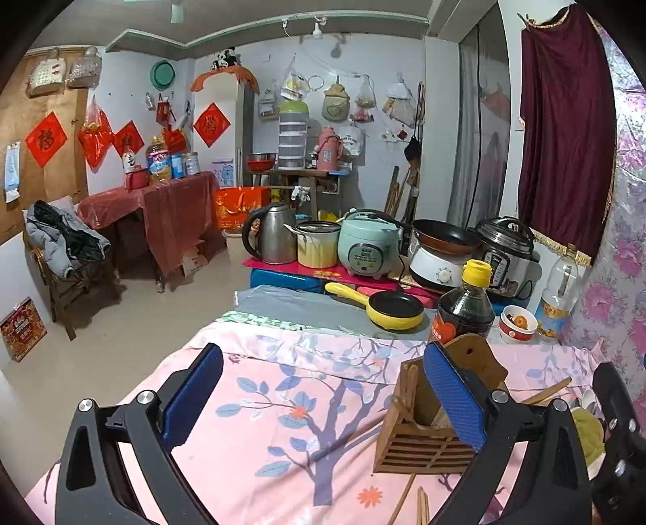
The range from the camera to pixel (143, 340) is 108.8 centimetres.
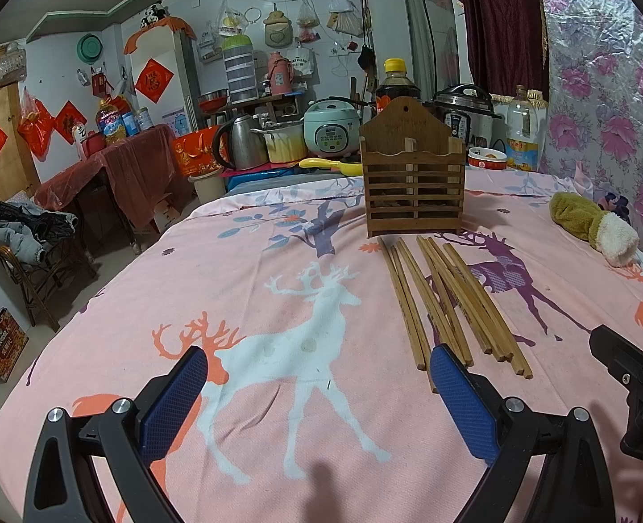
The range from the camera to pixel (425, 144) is 36.7 centimetres.
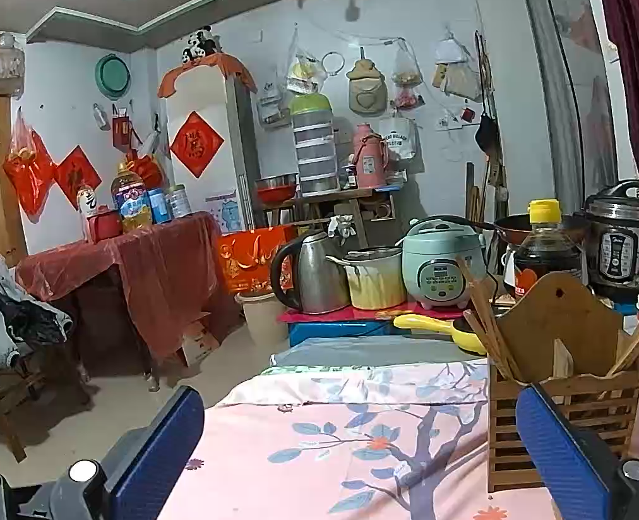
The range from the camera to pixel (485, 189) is 220.1 centimetres.
